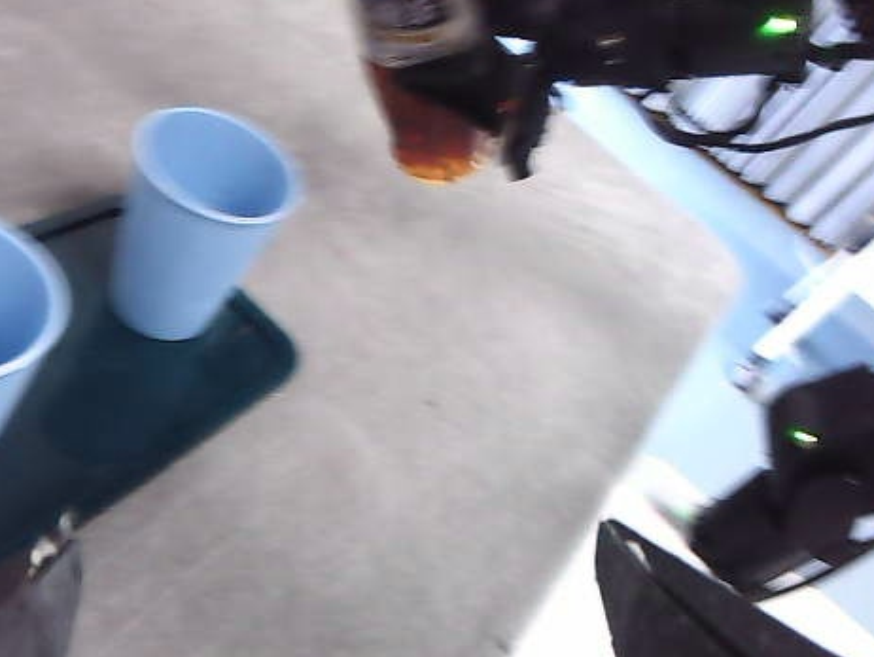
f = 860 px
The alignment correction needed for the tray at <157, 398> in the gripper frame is 0.098m to the left and 0.117m down.
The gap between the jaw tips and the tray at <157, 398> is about 0.349m.
